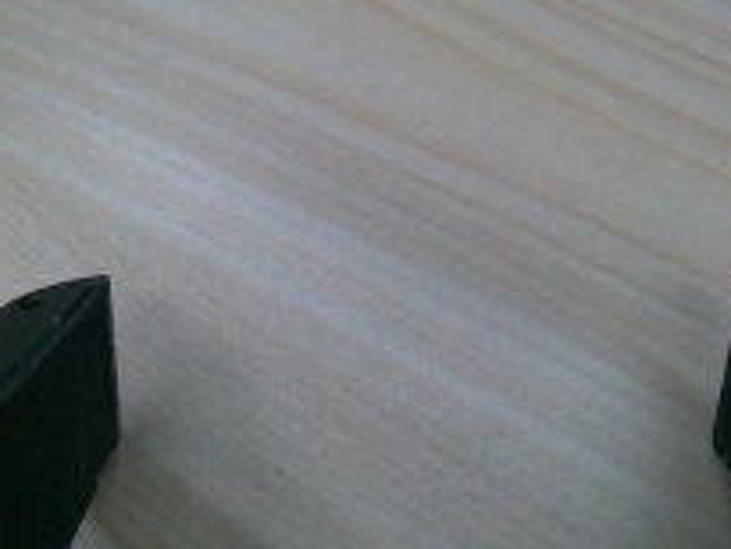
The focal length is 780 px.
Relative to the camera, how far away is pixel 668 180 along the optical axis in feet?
0.41

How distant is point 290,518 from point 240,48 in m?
0.08

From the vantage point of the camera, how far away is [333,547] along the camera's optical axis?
0.10 meters

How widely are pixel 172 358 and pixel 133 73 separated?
5.3cm

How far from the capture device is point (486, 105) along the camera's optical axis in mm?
130

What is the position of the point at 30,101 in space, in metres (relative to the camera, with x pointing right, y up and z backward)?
(-0.056, 0.029, -0.127)

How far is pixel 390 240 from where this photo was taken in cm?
11.7

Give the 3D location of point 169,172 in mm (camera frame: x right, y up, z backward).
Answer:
(-31, 16, -121)

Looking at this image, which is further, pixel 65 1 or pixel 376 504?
pixel 65 1

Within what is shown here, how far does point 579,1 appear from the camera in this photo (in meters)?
0.14

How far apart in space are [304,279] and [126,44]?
0.185 feet

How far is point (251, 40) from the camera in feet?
0.44

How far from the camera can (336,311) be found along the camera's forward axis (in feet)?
0.36

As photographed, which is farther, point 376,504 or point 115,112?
point 115,112

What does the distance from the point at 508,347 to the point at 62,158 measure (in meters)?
0.07

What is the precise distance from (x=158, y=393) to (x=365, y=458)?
0.03 metres

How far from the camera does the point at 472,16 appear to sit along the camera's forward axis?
5.49 inches

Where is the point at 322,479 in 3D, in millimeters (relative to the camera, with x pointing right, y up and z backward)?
(-6, -26, -100)

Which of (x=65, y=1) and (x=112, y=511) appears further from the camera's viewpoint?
(x=65, y=1)

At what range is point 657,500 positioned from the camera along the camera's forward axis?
0.10 metres

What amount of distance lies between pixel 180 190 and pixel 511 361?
2.22 inches
